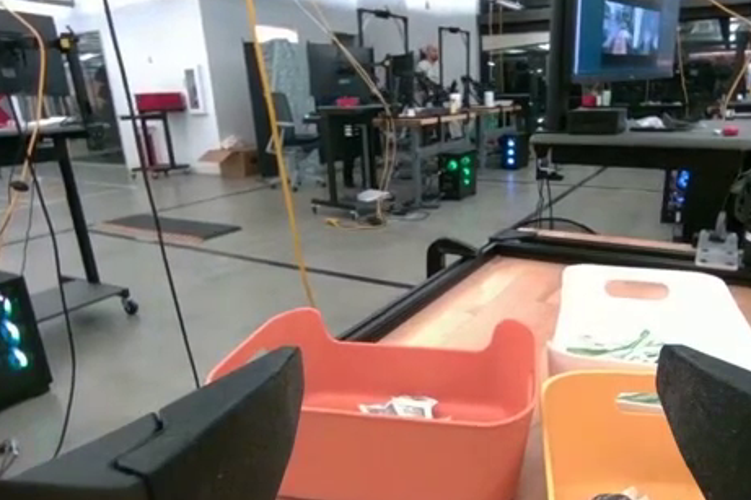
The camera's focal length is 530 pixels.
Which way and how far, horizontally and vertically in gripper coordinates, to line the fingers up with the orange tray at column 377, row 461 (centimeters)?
left: 4.1 centimeters and down: 15.0 centimeters
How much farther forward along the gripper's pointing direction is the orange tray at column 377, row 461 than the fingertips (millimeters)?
148 millimeters
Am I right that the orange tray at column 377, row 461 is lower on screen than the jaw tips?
yes
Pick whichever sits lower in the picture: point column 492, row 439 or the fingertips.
point column 492, row 439
